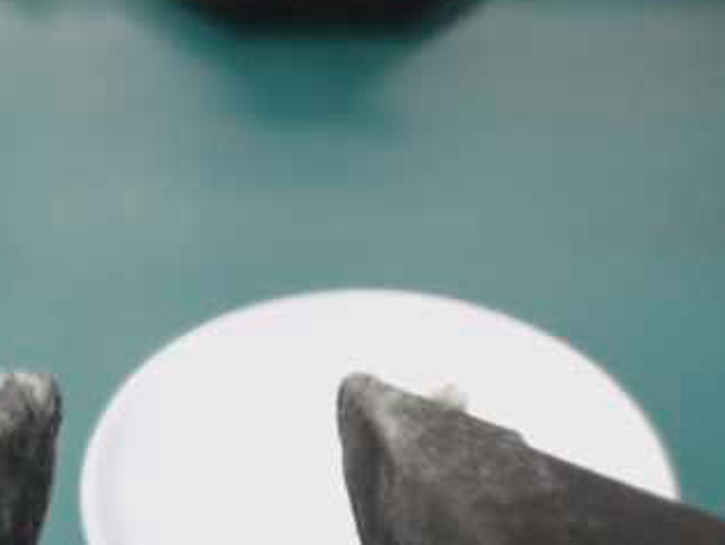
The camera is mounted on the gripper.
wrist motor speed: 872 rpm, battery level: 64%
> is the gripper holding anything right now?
no, there's nothing between its fingers that i can see.
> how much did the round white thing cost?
can't tell from a photo
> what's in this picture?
a blurry view of a round white object on a teal surface, with two dark grey gripper fingers in front and something dark at the top edge.
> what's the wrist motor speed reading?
the wrist motor speed is 872 rpm.
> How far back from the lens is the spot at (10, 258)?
565 mm.
